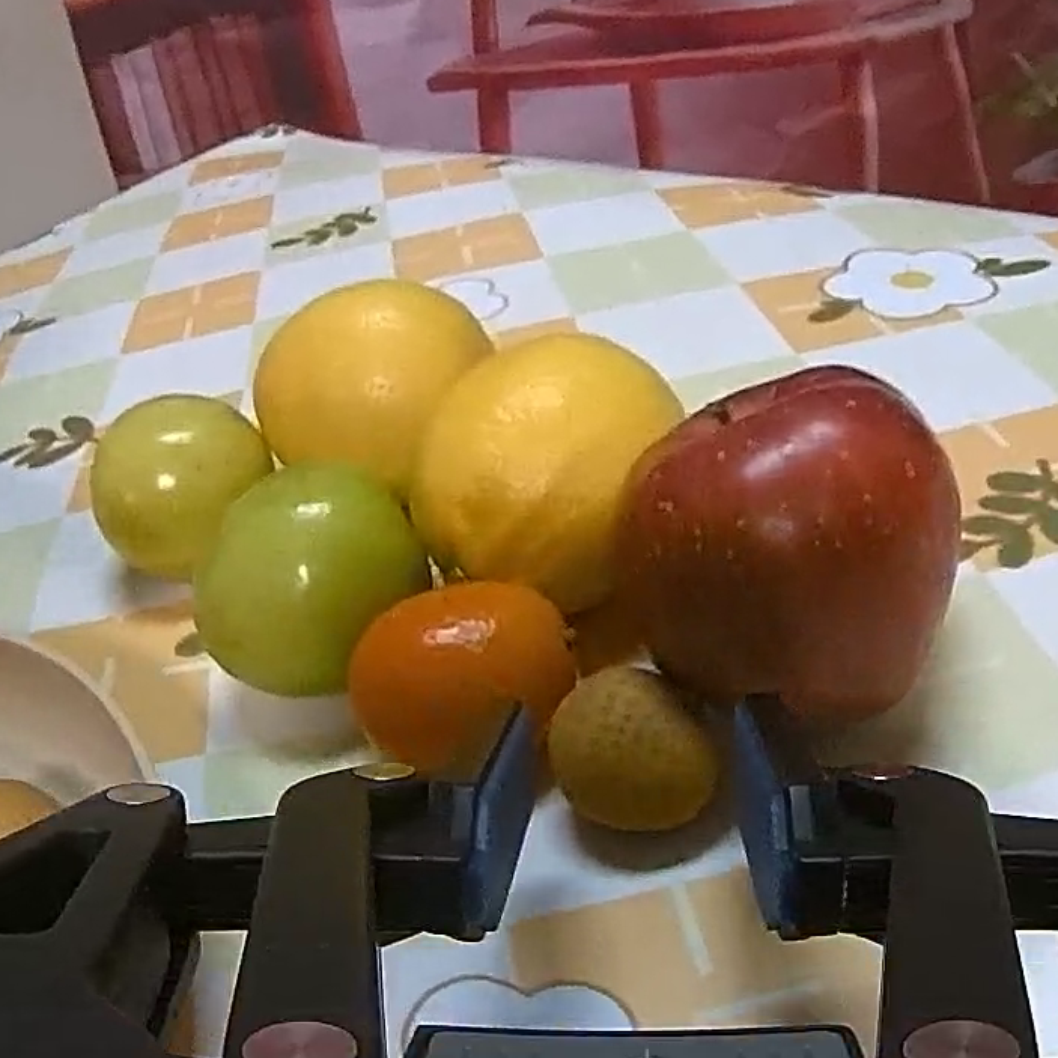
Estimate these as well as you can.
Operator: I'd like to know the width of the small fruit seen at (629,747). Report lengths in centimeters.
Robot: 2.5
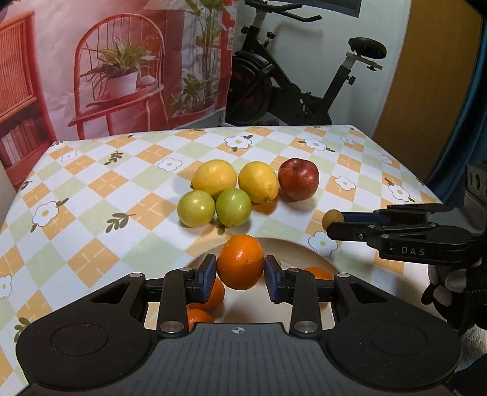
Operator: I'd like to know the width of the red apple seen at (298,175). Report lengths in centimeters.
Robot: 5.9
